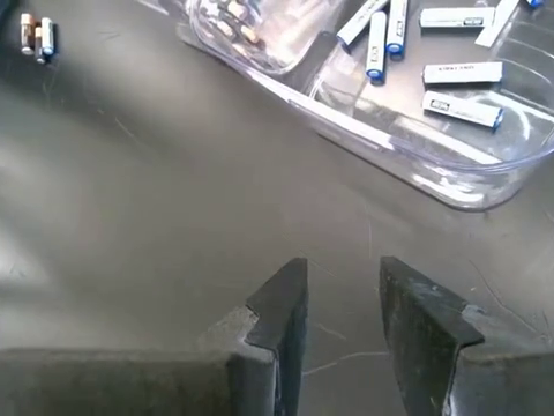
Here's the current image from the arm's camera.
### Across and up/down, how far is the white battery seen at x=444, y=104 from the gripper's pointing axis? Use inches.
right: 2.7 inches / up: 1.5 inches

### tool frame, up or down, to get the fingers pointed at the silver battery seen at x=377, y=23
up

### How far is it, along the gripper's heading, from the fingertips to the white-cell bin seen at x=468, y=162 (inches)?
4.4 inches

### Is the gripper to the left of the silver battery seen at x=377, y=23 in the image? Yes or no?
yes

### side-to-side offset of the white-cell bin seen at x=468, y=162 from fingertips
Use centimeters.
right: 8.1 centimeters

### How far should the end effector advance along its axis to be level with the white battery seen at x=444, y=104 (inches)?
5.0 inches

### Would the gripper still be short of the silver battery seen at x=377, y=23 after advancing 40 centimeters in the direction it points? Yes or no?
no

